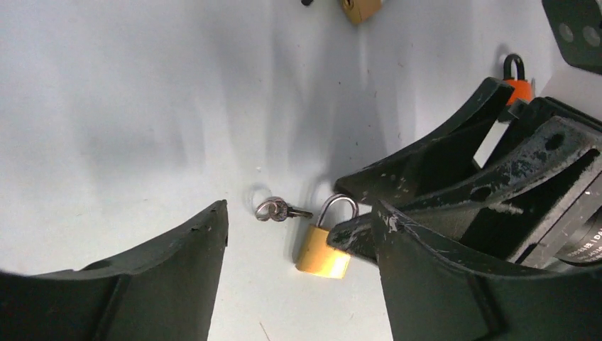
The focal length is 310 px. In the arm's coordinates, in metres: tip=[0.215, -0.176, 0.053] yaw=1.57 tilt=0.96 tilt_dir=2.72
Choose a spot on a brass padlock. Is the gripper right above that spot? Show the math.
Brass padlock: pixel (322, 261)
Going straight down, the gripper lands at: (262, 199)
Gap right in the image ≈ 0.037 m
Gap up in the image ≈ -0.041 m
Image right, in the arm's axes = (cos(yaw), sin(yaw)) = (cos(1.57), sin(1.57)) = (0.001, 1.000)
Image up, in the arm's axes = (-sin(yaw), cos(yaw)) = (-1.000, 0.001)
Move = gap right × image right + gap up × image up = 0.037 × (0.001, 1.000) + (-0.041) × (-1.000, 0.001) = (0.041, 0.037) m
New position = tip + move = (0.215, -0.176) + (0.041, 0.037) = (0.256, -0.139) m
Length of the move = √(0.041² + 0.037²) = 0.055 m
Lined up (within 0.02 m)? 0.055 ≥ 0.02, so no
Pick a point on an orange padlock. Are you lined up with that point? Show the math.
Orange padlock: pixel (523, 90)
Going straight down, the gripper lands at: (262, 199)
Gap right in the image ≈ 0.275 m
Gap up in the image ≈ 0.096 m
Image right, in the arm's axes = (cos(yaw), sin(yaw)) = (cos(1.57), sin(1.57)) = (0.001, 1.000)
Image up, in the arm's axes = (-sin(yaw), cos(yaw)) = (-1.000, 0.001)
Move = gap right × image right + gap up × image up = 0.275 × (0.001, 1.000) + 0.096 × (-1.000, 0.001) = (-0.096, 0.275) m
New position = tip + move = (0.215, -0.176) + (-0.096, 0.275) = (0.119, 0.099) m
Length of the move = √((-0.096)² + 0.275²) = 0.291 m
Lined up (within 0.02 m)? 0.291 ≥ 0.02, so no
